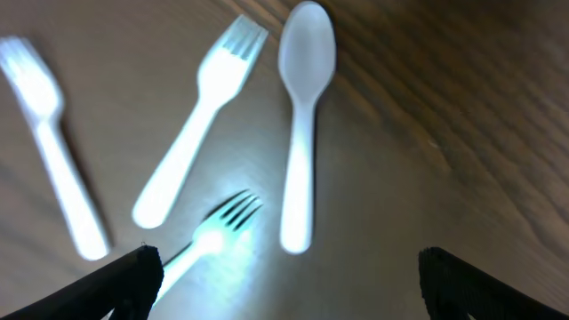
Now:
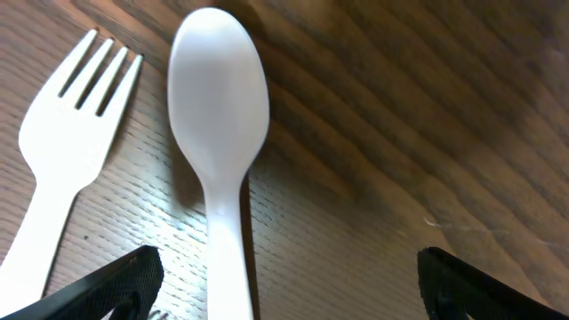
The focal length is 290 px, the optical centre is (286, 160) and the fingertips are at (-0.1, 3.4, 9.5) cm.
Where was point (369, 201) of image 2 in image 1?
[392, 125]
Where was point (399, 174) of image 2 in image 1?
[412, 108]
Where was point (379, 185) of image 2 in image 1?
[398, 115]
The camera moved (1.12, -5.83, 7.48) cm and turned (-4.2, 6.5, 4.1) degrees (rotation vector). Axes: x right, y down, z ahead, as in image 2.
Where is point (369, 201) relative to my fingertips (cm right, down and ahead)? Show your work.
Same point in image 1: (392, 125)
Lens distortion: small
With the camera's turn undone = (392, 125) rotated by (4.2, -6.5, -4.1) degrees = (354, 99)
Parallax in y = 99 - 201 = -102 px
Pixels from centre = 99 - 160 = -61 px
Depth = (focal length · move down - pixels from centre · move ahead) / parallax = (290 · (-5.83) - (-61) · 7.48) / (-102) = (-1690.7 - (-456.28)) / (-102) = -1234.42 / (-102) = 12.1 cm
Right of the camera = (x - centre x) · depth / focal length = (369 - 286) · 12.1 / 290 = 3.5 cm
Down from the camera = (y - centre y) · depth / focal length = (201 - 160) · 12.1 / 290 = 1.7 cm
Offset = (right, down, depth) - fingertips = (3.5, 1.7, 12.1) - (-0.1, 3.4, 9.5) = (3.6, -1.7, 2.6) cm
Between the fingers? no
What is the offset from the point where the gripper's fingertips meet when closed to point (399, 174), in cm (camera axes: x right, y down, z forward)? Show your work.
Same point in image 1: (412, 108)
Lens distortion: small
With the camera's turn undone = (412, 108) rotated by (4.2, -6.5, -4.1) degrees = (372, 81)
Parallax in y = 81 - 174 = -93 px
Pixels from centre = 81 - 160 = -79 px
Depth = (focal length · move down - pixels from centre · move ahead) / parallax = (290 · (-5.83) - (-79) · 7.48) / (-93) = (-1690.7 - (-590.92)) / (-93) = -1099.78 / (-93) = 11.8 cm
Right of the camera = (x - centre x) · depth / focal length = (399 - 286) · 11.8 / 290 = 4.6 cm
Down from the camera = (y - centre y) · depth / focal length = (174 - 160) · 11.8 / 290 = 0.6 cm
Offset = (right, down, depth) - fingertips = (4.6, 0.6, 11.8) - (-0.1, 3.4, 9.5) = (4.7, -2.8, 2.3) cm
Between the fingers? no
